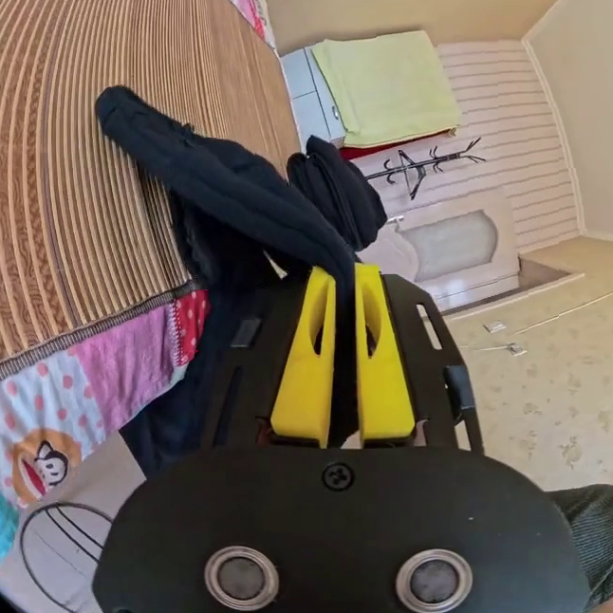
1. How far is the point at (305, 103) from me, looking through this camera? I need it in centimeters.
169.7 centimeters.
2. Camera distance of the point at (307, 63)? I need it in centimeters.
156.0 centimeters.
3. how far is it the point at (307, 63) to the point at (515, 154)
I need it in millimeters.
2106 millimeters.
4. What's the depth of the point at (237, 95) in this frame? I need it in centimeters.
51.1 centimeters.
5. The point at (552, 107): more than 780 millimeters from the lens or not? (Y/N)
Y.
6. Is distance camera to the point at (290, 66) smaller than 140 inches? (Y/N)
Y.
